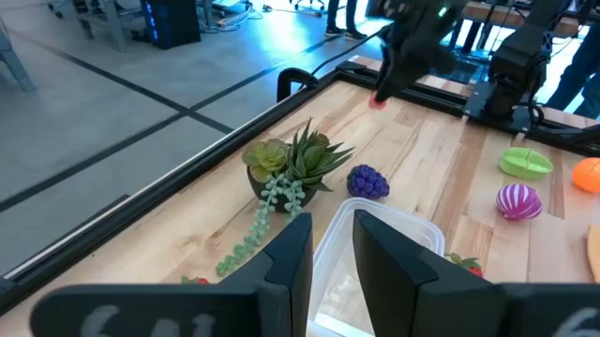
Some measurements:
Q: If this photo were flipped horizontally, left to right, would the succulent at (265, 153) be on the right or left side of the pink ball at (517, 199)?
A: right
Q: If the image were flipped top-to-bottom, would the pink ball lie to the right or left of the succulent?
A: right
